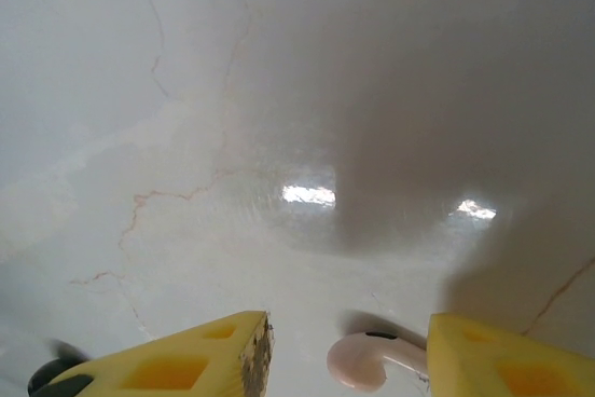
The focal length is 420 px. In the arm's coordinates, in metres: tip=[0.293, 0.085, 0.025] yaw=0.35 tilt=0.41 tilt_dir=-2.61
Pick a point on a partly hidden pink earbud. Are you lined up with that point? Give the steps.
Partly hidden pink earbud: at (361, 361)
Spot straight below the gripper: (368, 293)
Offset right in the picture ≈ 0.002 m
Offset up in the picture ≈ -0.016 m
Picture right, in the arm's axes = (cos(yaw), sin(yaw)) = (cos(0.35), sin(0.35)) = (0.939, 0.343)
Picture up, in the arm's axes = (-sin(yaw), cos(yaw)) = (-0.343, 0.939)
Move = offset right × picture right + offset up × picture up = 0.002 × (0.939, 0.343) + (-0.016) × (-0.343, 0.939) = (0.007, -0.014) m
Target = tip + move = (0.293, 0.085) + (0.007, -0.014) = (0.300, 0.071) m
Distance to move = √(0.007² + (-0.014)²) = 0.016 m
Lined up (within 0.02 m)? 0.016 < 0.02, so yes
